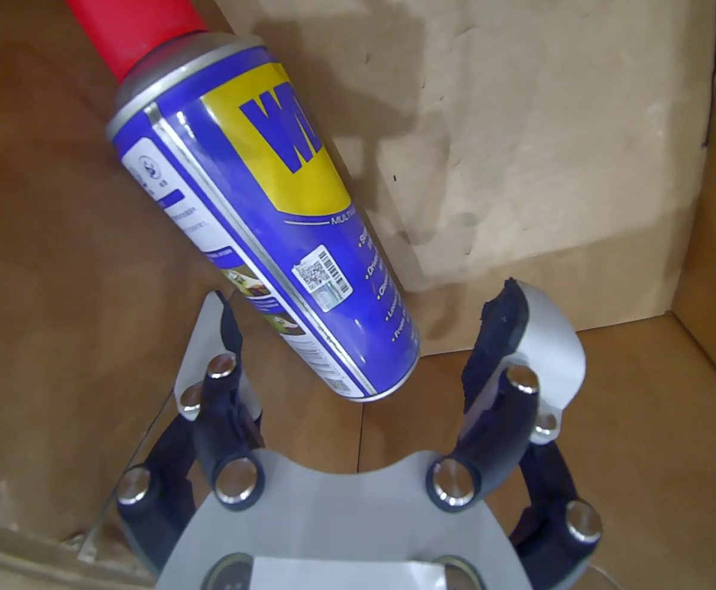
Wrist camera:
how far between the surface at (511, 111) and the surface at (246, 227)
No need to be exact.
Approx. 11 cm.

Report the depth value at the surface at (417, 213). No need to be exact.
Approx. 15 cm.

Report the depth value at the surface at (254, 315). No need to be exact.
Approx. 13 cm.

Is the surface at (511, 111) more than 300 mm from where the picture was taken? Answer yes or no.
No.

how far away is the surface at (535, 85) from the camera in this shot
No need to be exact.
Approx. 10 cm.

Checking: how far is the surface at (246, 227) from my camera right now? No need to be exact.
Approx. 9 cm.

